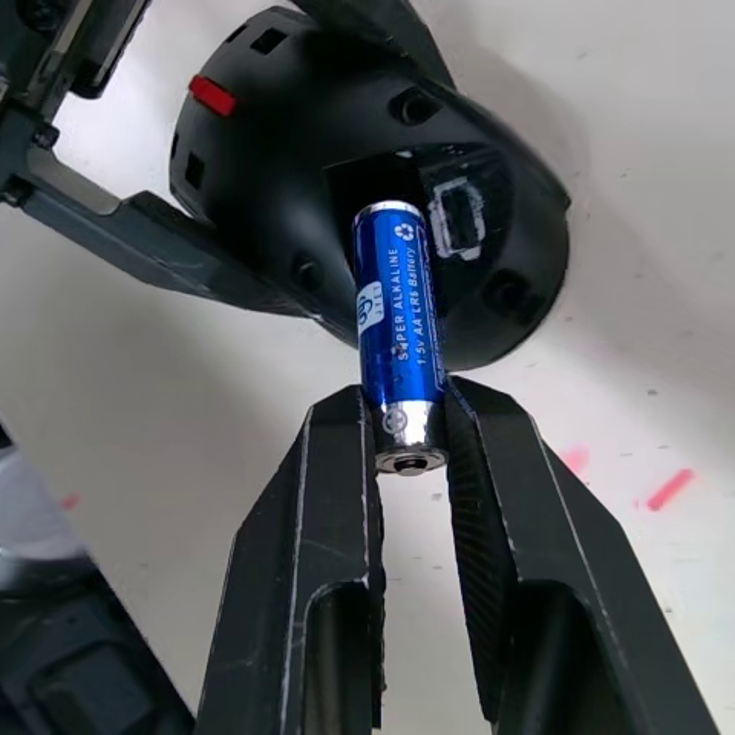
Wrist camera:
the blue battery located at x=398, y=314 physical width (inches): 0.6
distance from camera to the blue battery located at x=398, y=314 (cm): 10.1
